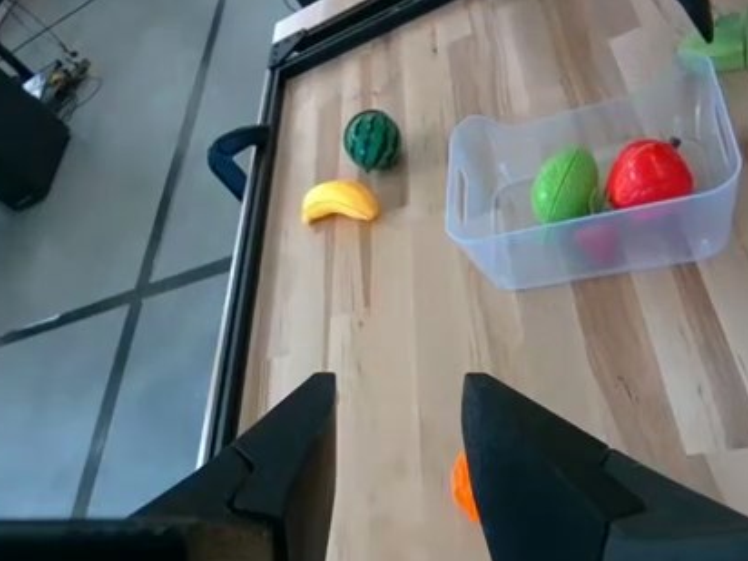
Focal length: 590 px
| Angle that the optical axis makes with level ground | 46° |
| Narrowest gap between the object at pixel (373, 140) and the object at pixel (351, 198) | 2 cm |
